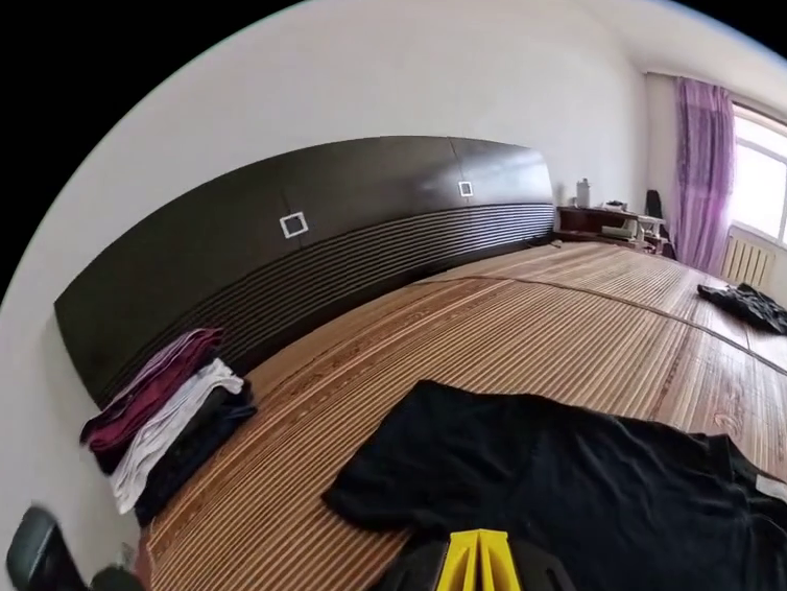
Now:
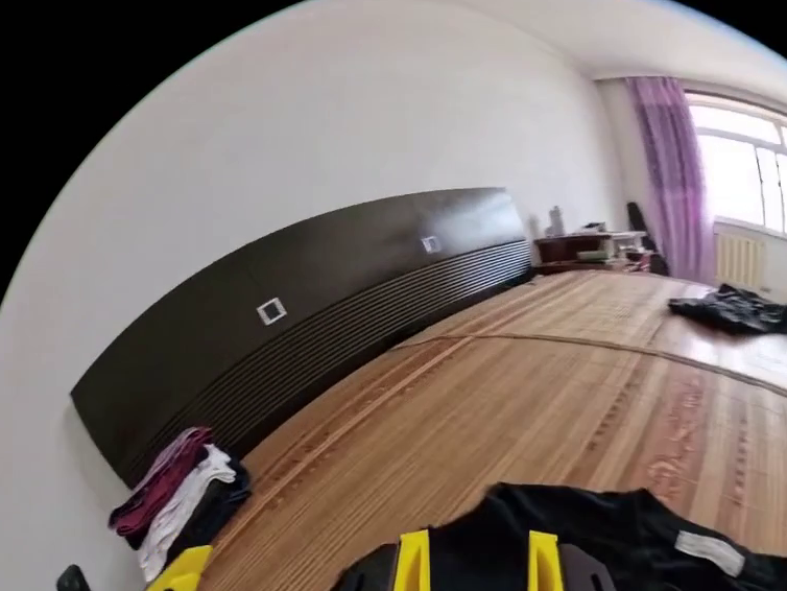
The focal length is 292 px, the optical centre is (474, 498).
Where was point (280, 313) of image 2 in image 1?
[302, 228]
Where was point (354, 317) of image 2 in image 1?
[376, 246]
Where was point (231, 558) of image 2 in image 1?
[237, 479]
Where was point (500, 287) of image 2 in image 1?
[522, 244]
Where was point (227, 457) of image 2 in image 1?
[230, 369]
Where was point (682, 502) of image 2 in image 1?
[744, 449]
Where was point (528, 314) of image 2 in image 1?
[565, 271]
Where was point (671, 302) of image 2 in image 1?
[700, 288]
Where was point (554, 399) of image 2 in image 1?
[618, 346]
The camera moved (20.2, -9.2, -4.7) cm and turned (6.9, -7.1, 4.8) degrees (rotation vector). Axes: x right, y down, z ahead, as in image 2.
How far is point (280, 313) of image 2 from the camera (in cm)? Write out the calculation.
Same point in image 1: (302, 228)
Lens distortion: too large to triangulate
Depth: about 101.8 cm
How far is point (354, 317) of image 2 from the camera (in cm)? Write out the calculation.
Same point in image 1: (376, 246)
Lens distortion: too large to triangulate
Depth: about 127.4 cm
